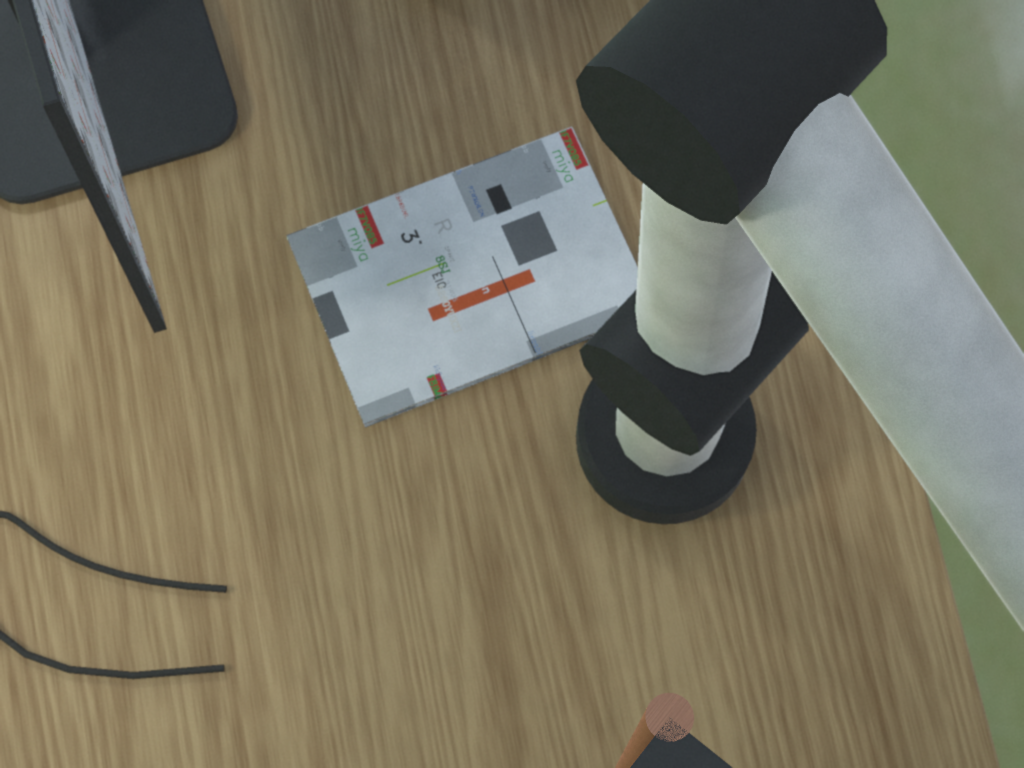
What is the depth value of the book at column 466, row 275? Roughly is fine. Around 1.3 m.
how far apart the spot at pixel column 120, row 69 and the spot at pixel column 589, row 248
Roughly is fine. Around 0.3 m.
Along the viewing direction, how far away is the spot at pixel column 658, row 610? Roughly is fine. Around 1.2 m.
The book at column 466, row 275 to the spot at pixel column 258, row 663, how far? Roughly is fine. Around 0.3 m.
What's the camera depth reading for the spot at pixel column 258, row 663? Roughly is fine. Around 1.2 m.
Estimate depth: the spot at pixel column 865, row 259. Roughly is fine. Around 0.8 m.
